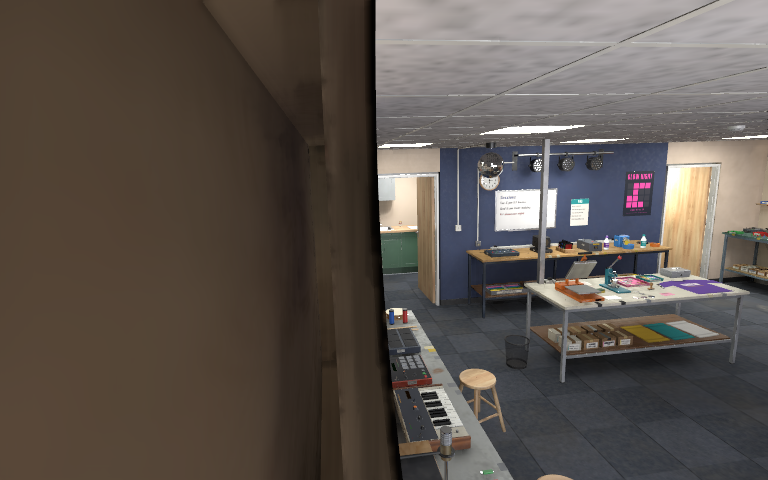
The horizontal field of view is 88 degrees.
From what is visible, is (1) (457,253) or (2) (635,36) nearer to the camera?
(2) (635,36)

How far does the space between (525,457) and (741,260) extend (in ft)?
21.434

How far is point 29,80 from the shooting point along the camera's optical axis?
21.9cm

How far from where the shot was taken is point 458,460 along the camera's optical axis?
1883 millimetres

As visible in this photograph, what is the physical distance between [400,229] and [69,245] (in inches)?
304.34

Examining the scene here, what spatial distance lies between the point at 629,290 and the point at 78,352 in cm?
474.2

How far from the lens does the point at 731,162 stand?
6.507 meters

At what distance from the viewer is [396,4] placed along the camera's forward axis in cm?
59.5

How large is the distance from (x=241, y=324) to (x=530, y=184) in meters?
6.017

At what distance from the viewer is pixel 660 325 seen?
4537mm

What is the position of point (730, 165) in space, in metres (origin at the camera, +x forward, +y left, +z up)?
(6.514, -5.640, 1.213)

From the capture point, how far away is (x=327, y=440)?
3.217 m

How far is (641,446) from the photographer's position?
9.970 feet

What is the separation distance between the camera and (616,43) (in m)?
0.824

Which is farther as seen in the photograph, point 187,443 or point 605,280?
point 605,280

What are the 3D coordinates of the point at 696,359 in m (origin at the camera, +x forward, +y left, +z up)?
(4.316, -3.370, -1.289)

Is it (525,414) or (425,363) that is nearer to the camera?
(425,363)

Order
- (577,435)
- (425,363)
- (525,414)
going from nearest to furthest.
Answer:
1. (425,363)
2. (577,435)
3. (525,414)

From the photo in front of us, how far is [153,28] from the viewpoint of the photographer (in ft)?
1.273

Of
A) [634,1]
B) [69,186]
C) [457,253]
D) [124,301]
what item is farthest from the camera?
[457,253]

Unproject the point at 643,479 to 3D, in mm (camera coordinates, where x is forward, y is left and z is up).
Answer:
(2726, -1768, -1631)

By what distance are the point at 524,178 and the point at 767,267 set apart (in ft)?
14.888

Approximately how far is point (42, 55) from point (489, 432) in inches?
142.08
